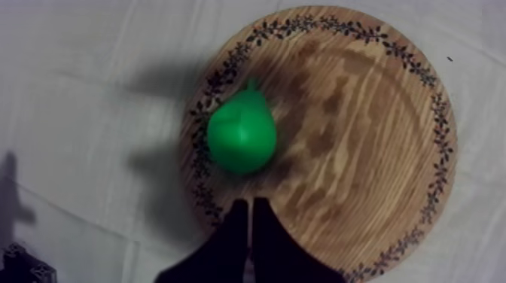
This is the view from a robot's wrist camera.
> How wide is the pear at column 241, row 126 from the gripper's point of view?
0.066 m
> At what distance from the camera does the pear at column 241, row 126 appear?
0.242 m
